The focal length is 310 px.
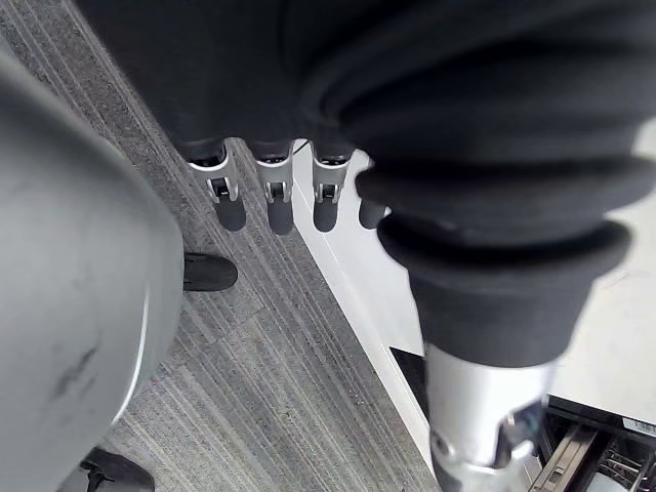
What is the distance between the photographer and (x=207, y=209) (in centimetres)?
56.6

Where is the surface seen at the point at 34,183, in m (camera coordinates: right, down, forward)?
(-0.139, -0.032, 0.142)

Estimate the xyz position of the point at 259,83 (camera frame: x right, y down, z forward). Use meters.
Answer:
(-0.016, -0.035, 0.064)

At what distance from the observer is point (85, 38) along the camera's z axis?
47.7cm

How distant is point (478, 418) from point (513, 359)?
1.6 cm

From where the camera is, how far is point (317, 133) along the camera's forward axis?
78 mm

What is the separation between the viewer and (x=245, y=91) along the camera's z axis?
2.64 inches

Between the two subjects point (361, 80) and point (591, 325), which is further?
point (591, 325)

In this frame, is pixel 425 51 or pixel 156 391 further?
pixel 156 391

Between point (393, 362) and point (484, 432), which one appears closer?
point (484, 432)

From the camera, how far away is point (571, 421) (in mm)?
395

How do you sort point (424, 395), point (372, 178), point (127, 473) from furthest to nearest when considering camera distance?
point (424, 395) → point (127, 473) → point (372, 178)

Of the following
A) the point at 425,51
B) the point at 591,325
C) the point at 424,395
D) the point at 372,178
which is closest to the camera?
the point at 425,51

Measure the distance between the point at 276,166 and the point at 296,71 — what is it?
0.331 feet

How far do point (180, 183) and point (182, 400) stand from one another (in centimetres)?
38.2

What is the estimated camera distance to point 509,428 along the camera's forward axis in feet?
0.21

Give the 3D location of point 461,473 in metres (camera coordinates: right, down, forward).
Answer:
(0.028, 0.049, 0.070)

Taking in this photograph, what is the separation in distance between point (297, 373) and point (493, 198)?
66.8cm

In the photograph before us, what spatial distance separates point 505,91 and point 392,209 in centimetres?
2.9

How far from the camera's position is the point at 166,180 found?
53.1 centimetres

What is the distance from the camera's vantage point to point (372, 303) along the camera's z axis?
66.6cm

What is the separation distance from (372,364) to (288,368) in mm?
216

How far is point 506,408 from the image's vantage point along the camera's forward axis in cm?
6.3
